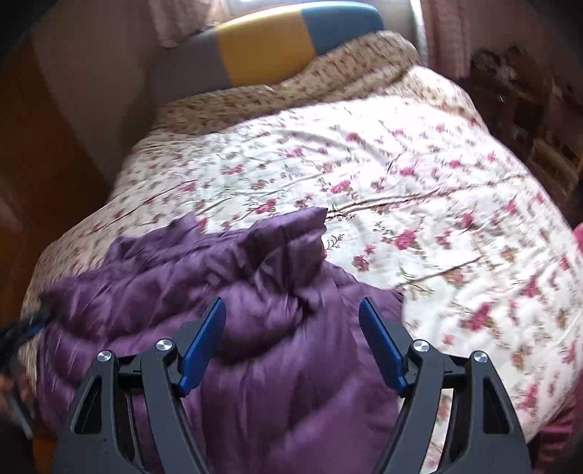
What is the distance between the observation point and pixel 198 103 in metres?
0.789

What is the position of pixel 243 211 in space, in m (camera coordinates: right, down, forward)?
(-0.064, -0.034, 0.297)

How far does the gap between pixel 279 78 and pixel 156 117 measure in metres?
0.595

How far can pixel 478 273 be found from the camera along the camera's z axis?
0.170m

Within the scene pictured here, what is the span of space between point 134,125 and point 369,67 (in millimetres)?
1406

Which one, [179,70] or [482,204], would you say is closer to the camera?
[482,204]

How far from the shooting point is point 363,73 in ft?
2.453

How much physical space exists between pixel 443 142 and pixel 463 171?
84 mm

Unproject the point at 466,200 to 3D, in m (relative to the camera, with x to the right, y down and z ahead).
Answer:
(0.226, -0.049, 0.226)

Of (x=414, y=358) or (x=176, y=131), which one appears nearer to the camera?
(x=414, y=358)

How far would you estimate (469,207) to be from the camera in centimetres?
21.8

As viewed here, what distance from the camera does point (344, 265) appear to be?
0.216m

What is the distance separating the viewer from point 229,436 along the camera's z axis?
0.102 m

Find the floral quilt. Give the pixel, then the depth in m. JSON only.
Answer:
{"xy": [401, 164], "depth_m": 0.288}

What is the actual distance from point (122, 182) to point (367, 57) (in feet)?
3.490

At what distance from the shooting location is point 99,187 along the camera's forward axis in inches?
50.41

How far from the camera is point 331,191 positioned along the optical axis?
283 mm

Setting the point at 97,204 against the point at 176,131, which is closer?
the point at 176,131
